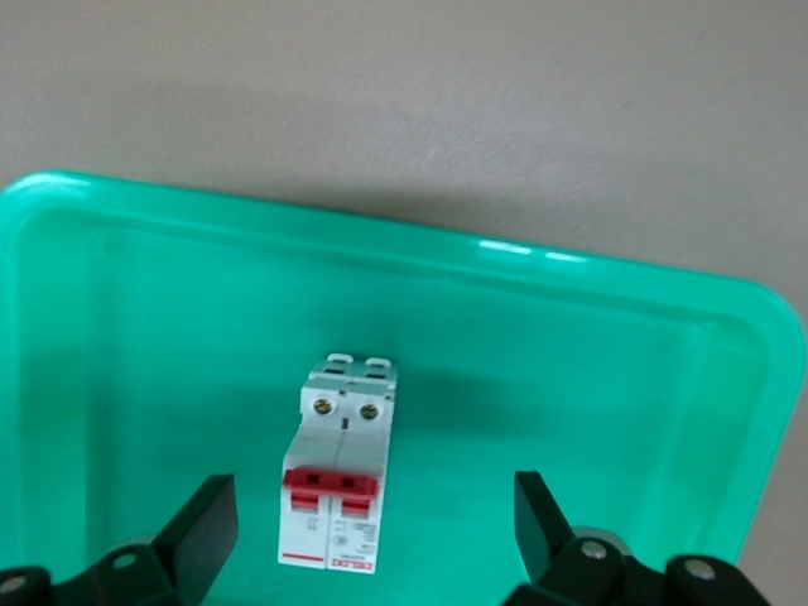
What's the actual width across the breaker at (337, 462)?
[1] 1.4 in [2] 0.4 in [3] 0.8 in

1

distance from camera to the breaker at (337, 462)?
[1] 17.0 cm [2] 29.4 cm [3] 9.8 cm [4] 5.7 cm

1

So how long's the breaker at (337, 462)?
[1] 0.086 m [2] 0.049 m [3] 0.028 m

1

